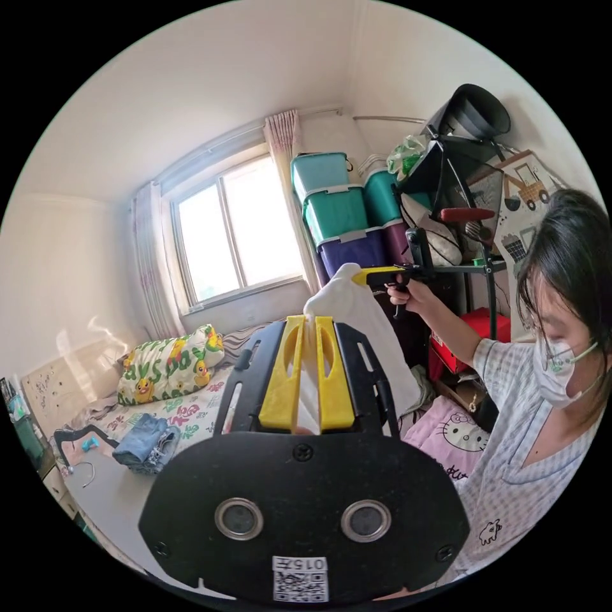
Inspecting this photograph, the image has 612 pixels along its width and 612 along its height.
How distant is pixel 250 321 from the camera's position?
1976mm

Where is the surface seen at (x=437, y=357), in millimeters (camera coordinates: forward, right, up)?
(893, 789, -276)

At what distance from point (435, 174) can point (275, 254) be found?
5.888 ft

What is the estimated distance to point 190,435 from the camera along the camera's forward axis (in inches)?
27.33

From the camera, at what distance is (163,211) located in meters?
1.850

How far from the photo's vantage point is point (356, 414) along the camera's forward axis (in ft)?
0.204

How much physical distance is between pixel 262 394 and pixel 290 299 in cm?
186.2

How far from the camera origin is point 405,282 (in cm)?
29.4

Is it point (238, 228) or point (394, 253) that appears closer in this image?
point (394, 253)

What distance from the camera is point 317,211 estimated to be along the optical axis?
110.3cm

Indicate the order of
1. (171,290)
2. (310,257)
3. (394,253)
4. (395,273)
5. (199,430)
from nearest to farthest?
1. (395,273)
2. (199,430)
3. (394,253)
4. (310,257)
5. (171,290)

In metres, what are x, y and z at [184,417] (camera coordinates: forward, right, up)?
(0.857, -0.783, -0.672)

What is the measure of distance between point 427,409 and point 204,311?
2400 mm

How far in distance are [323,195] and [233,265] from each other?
1.501m

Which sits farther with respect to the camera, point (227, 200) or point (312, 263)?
point (227, 200)

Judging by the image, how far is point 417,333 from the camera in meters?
1.140

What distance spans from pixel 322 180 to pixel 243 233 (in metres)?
1.339

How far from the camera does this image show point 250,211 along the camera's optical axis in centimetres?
199.6

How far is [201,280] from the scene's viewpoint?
87.65 inches

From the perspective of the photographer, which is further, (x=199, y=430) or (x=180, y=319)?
(x=180, y=319)

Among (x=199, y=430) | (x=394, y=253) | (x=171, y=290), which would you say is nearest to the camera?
(x=199, y=430)

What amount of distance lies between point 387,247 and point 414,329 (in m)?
0.616

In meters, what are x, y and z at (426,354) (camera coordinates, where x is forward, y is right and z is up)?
(1.029, 0.806, -0.290)
